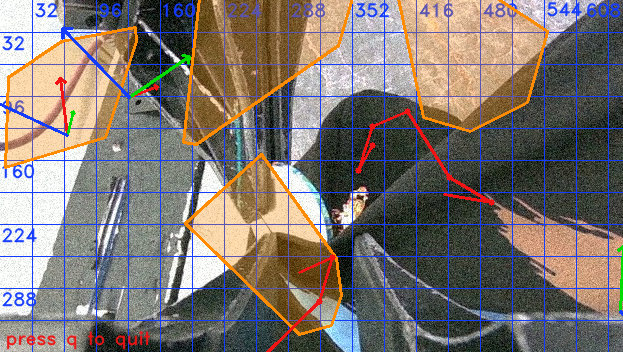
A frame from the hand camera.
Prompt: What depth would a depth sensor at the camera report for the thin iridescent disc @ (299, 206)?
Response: 5.6 inches

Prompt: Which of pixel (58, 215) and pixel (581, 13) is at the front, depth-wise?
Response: pixel (581, 13)

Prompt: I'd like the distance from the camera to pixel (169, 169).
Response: 12.4 inches

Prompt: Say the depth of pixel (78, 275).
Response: 11.7 inches

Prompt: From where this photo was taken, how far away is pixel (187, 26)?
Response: 6.1 inches

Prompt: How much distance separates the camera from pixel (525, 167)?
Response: 7.7 inches

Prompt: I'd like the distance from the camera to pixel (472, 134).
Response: 7.8 inches

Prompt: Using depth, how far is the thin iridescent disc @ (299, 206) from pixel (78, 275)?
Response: 9.1 inches

